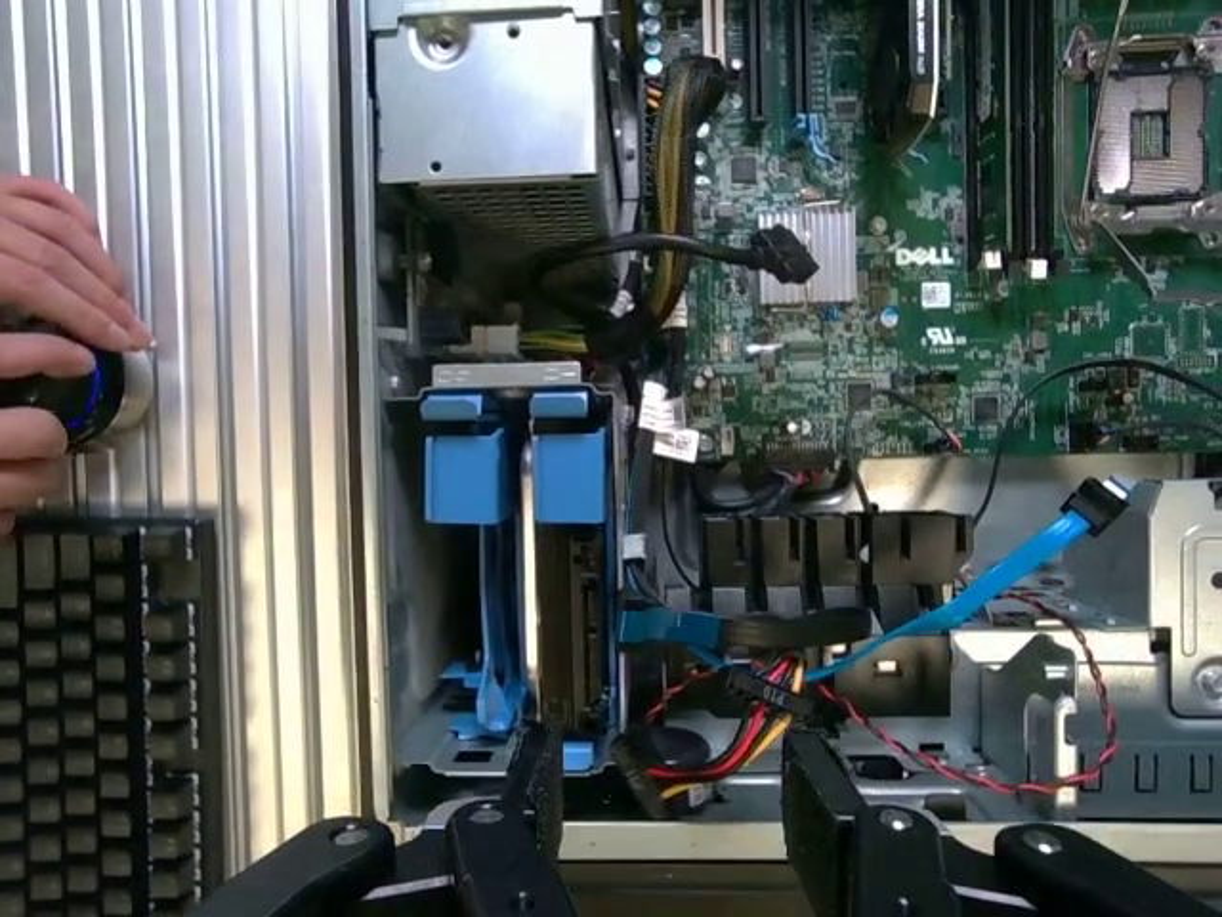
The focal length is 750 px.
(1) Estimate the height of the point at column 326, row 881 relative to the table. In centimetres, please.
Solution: about 29.1 centimeters
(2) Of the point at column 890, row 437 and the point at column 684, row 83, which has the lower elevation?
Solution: the point at column 890, row 437
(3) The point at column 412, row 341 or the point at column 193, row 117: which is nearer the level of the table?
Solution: the point at column 193, row 117
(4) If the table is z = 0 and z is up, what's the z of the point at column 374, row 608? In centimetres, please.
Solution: about 17.2 centimeters
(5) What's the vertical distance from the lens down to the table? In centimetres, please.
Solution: about 37.9 centimeters
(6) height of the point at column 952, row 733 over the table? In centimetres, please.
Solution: about 9.7 centimeters
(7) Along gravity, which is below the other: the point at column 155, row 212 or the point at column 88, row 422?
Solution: the point at column 155, row 212
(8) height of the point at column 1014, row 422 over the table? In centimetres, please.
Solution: about 1.5 centimeters
